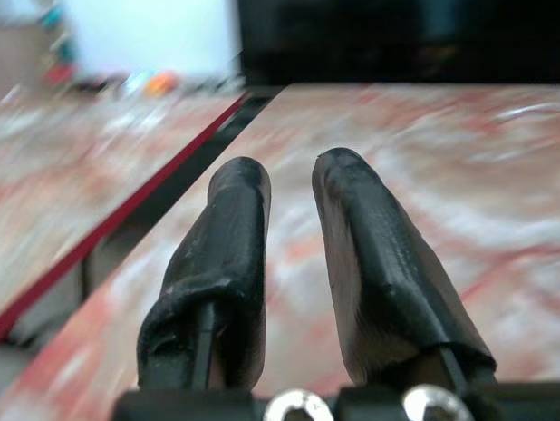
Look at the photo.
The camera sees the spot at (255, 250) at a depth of 0.065 m.
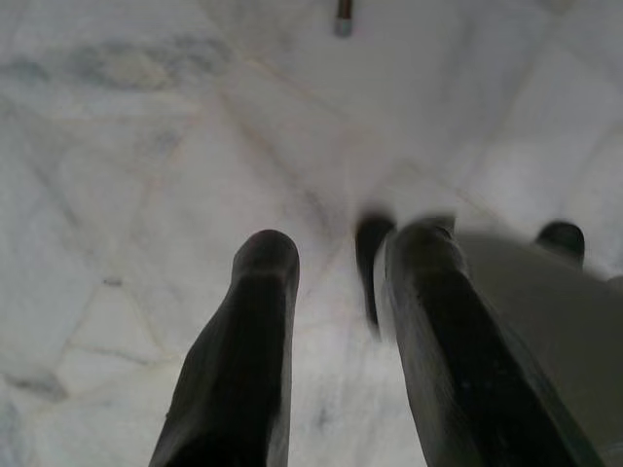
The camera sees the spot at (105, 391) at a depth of 0.649 m.
